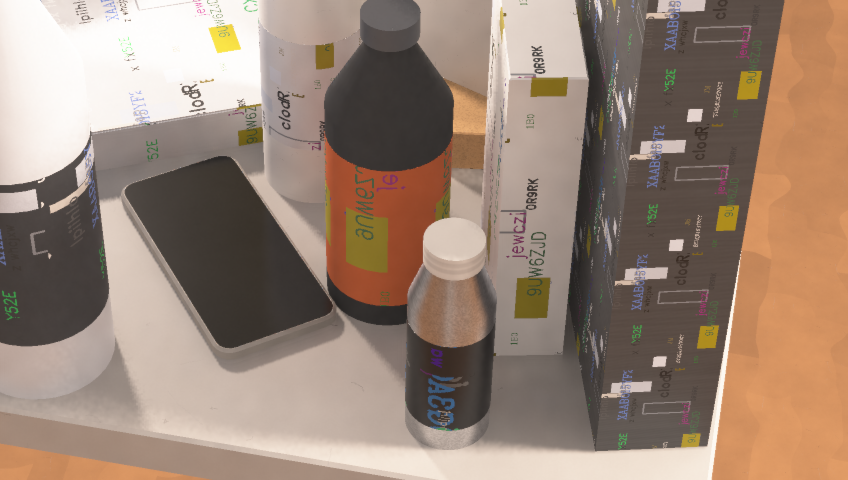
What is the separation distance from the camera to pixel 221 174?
1.212 metres

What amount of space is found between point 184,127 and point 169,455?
0.222 metres

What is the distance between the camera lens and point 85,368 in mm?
1094

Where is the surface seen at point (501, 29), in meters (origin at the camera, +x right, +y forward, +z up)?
(0.038, 1.029, 0.103)

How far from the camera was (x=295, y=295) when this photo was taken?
3.745 ft

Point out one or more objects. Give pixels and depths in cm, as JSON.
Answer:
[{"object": "bottle", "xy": [384, 163], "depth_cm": 105.8}, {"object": "box", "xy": [532, 168], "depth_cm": 103.1}]

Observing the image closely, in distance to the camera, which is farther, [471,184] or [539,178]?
[471,184]

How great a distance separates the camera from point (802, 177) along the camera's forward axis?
8.656ft

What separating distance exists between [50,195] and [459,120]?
29.8 centimetres

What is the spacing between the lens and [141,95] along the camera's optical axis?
48.41 inches

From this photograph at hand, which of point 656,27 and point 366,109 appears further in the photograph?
point 366,109

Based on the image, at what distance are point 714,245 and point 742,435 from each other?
137.8 cm

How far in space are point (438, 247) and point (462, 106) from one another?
0.809 ft

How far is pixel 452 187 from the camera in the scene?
122.0 cm

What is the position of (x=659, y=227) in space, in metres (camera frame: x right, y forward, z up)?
(0.109, 0.969, 0.006)

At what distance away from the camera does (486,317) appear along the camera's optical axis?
101.9 cm

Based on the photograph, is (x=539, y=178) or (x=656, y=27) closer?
(x=656, y=27)

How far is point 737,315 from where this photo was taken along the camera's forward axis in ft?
8.068
